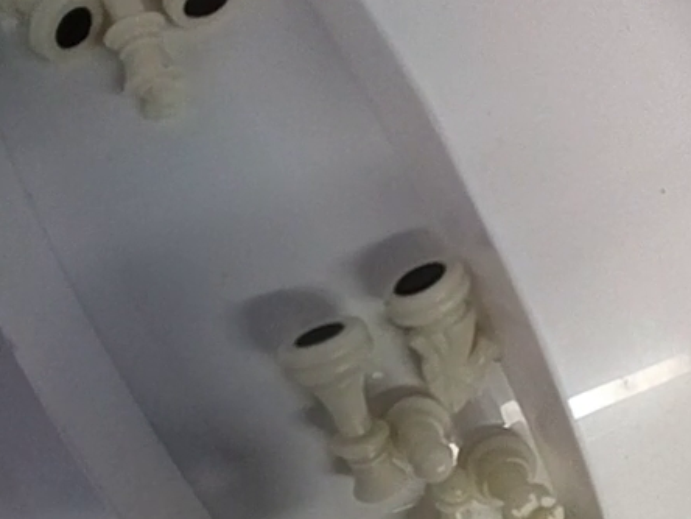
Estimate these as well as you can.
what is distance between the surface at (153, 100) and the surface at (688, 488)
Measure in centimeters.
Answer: Just about 17.1 cm.
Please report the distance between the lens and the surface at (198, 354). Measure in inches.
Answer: That's 4.3 in.
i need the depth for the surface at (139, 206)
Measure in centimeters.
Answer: The depth is 10.7 cm.
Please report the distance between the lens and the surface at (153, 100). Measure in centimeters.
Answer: Its depth is about 10.0 cm.
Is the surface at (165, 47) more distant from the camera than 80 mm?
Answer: yes
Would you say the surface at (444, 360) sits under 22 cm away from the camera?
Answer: yes
